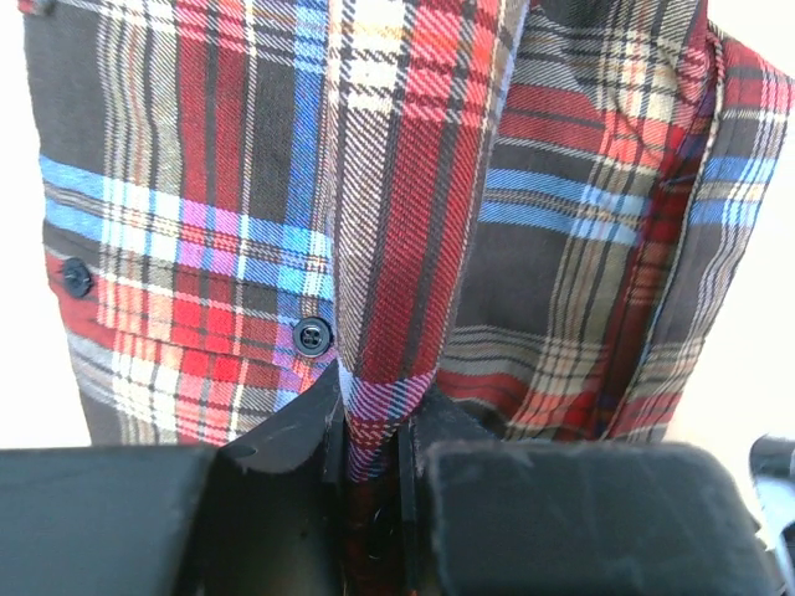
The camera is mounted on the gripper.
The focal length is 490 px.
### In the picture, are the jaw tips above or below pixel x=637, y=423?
above

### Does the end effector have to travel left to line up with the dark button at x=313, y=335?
yes

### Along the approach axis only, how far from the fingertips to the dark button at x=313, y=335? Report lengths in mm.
roughly 16 mm

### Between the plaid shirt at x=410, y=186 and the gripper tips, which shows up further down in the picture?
the gripper tips

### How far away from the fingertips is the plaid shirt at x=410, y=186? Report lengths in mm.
roughly 85 mm

